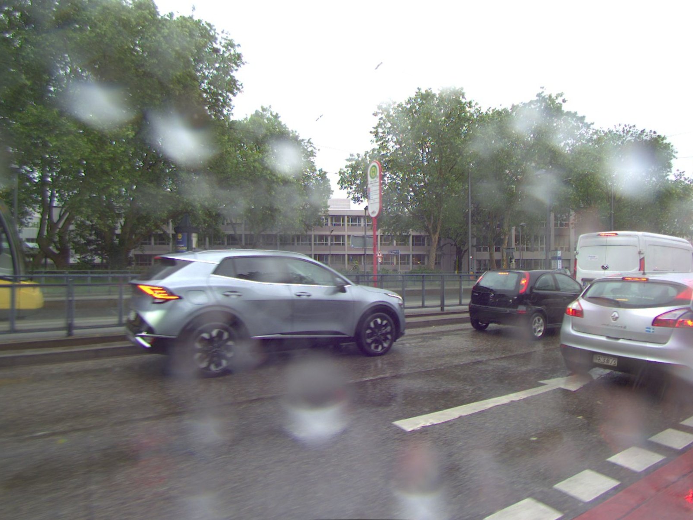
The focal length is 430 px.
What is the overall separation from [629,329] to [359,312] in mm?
3645

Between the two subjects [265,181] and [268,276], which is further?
[265,181]

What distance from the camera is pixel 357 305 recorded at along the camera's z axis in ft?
22.4

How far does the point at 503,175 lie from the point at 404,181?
1564cm

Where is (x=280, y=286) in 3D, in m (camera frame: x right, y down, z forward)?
(-0.95, 0.37, 6.19)

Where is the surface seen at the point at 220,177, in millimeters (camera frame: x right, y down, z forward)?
(-9825, -6187, 33676)

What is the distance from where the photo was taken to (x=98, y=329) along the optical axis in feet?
24.3

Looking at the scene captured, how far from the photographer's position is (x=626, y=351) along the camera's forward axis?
4.81 meters

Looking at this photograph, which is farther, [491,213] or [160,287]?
[491,213]

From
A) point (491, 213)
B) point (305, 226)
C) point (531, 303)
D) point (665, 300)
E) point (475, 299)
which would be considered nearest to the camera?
point (665, 300)

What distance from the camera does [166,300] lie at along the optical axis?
212 inches

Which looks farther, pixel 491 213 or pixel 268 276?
pixel 491 213

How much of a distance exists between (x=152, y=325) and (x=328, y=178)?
57.4 m

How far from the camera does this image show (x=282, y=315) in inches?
242

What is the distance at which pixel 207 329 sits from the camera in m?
5.54

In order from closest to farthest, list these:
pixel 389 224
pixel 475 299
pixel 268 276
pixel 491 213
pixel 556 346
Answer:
pixel 556 346 < pixel 268 276 < pixel 475 299 < pixel 389 224 < pixel 491 213

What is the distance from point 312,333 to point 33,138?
24898 mm

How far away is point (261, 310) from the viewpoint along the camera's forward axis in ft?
19.5

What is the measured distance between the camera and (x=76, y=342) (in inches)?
276

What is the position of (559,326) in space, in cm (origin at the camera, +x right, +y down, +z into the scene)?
(276, 83, 541)

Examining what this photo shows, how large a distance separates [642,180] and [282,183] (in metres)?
48.3

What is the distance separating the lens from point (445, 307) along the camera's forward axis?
462 inches

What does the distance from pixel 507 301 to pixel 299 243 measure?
62.1m
